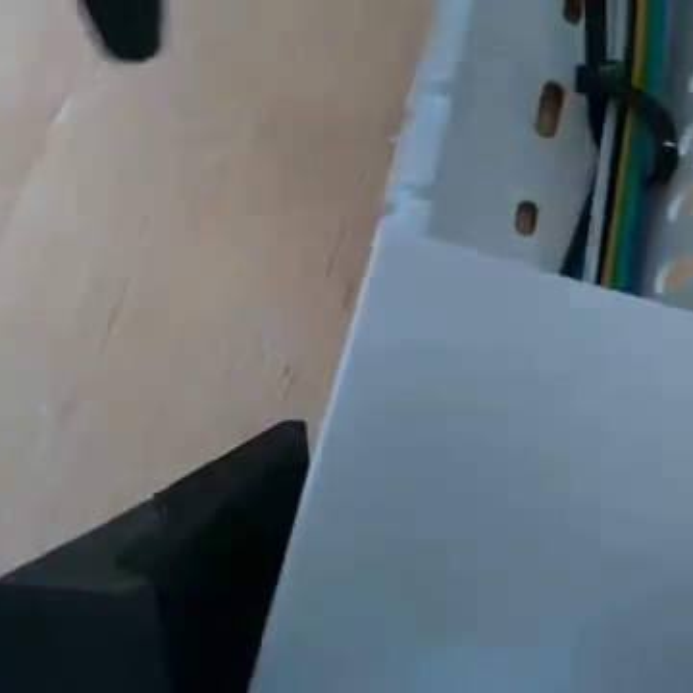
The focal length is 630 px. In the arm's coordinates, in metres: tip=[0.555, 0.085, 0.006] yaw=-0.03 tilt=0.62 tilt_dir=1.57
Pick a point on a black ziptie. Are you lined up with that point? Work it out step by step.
Black ziptie: at (624, 101)
Where the gripper would land if it went straight down: (475, 455)
Gap right in the image ≈ 0.032 m
Gap up in the image ≈ 0.071 m
Image right, in the arm's axes = (cos(yaw), sin(yaw)) = (cos(-0.03), sin(-0.03)) = (1.000, -0.030)
Image up, in the arm's axes = (-sin(yaw), cos(yaw)) = (0.030, 1.000)
Move = gap right × image right + gap up × image up = 0.032 × (1.000, -0.030) + 0.071 × (0.030, 1.000) = (0.034, 0.070) m
New position = tip + move = (0.555, 0.085) + (0.034, 0.070) = (0.589, 0.155) m
Length of the move = √(0.034² + 0.070²) = 0.078 m
Lined up (within 0.02 m)? 0.078 ≥ 0.02, so no
